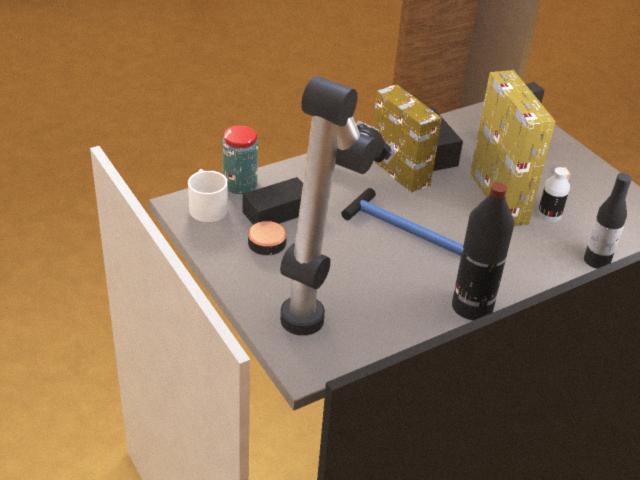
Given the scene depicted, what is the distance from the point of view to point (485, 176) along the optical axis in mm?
2237

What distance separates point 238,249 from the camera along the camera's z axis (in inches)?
80.83

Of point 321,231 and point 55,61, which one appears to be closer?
point 321,231

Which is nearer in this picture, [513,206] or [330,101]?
[330,101]

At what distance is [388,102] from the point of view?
220.1 centimetres

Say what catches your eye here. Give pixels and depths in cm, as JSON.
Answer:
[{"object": "bottle", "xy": [554, 196], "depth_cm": 214.5}, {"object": "mug", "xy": [207, 196], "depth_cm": 207.3}]

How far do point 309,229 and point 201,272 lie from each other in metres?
0.366

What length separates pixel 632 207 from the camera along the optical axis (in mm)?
2254

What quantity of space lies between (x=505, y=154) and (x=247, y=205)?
0.597 metres

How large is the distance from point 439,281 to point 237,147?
1.794ft

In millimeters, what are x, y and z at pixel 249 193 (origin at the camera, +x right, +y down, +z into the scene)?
(-160, -106, 2119)

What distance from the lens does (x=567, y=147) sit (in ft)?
8.002

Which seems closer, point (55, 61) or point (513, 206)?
point (513, 206)

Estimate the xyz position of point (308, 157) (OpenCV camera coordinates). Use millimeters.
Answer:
(-20, -147, 1658)

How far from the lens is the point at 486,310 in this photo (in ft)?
6.271

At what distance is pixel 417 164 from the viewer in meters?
2.196

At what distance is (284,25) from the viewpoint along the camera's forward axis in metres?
4.766

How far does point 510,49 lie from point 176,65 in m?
1.595
